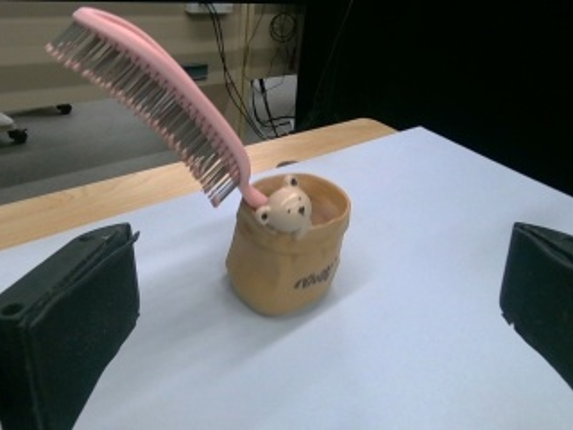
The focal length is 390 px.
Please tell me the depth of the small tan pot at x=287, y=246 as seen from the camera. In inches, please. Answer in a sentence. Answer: In this image, the depth of the small tan pot at x=287, y=246 is roughly 9.5 inches.
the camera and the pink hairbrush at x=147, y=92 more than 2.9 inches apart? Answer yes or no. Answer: yes
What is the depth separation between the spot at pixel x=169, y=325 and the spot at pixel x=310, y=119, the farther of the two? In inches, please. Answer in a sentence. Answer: From the camera, the spot at pixel x=310, y=119 is more distant than the spot at pixel x=169, y=325 by 52.0 inches.
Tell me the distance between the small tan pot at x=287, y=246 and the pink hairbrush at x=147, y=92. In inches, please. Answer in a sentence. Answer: The estimated distance from the pink hairbrush at x=147, y=92 to the small tan pot at x=287, y=246 is 4.7 inches.
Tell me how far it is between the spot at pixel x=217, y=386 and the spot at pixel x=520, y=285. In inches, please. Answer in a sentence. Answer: Measured in 3D, the distance from the spot at pixel x=217, y=386 to the spot at pixel x=520, y=285 is 7.5 inches.
